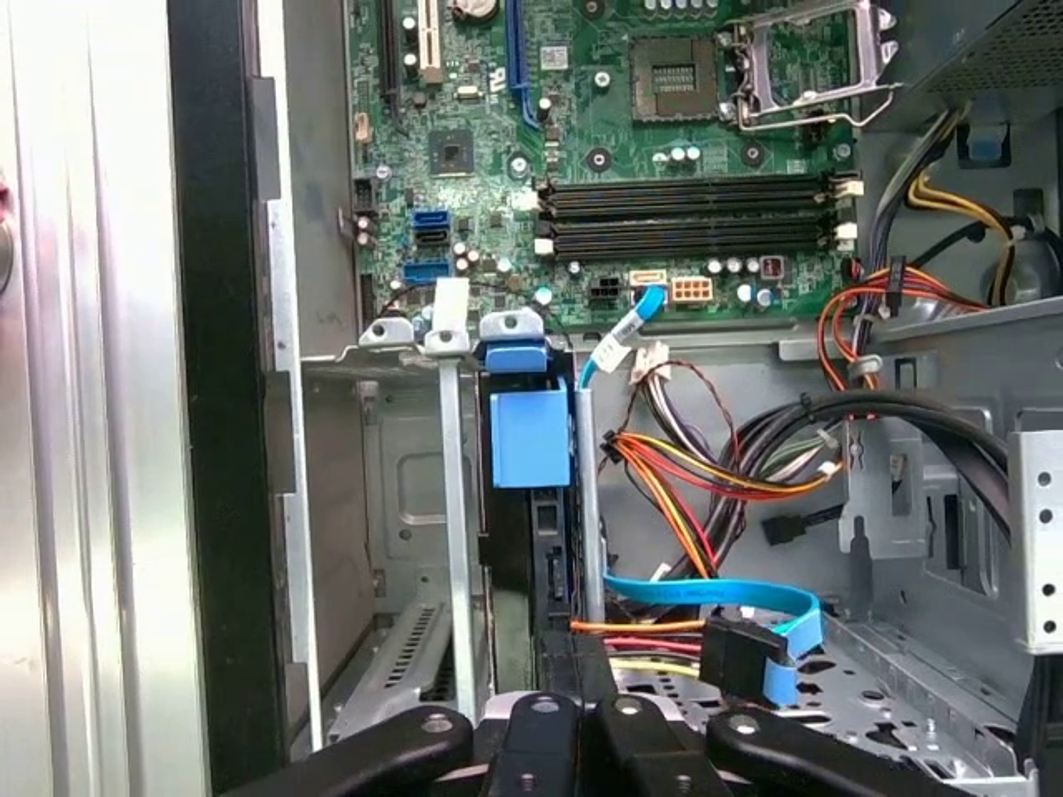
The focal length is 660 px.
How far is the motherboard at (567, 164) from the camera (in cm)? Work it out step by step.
Physical size ≈ 24.1 cm
Edges: (354, 164), (852, 164)
Size in the image = 852 − 354 = 498 px
Distance from the camera = focal length × physical size ÷ size in the image = 660 × 24.1 ÷ 498 = 31.9 cm
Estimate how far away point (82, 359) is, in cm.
33.7
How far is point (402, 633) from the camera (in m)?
0.280
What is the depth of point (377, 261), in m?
0.317
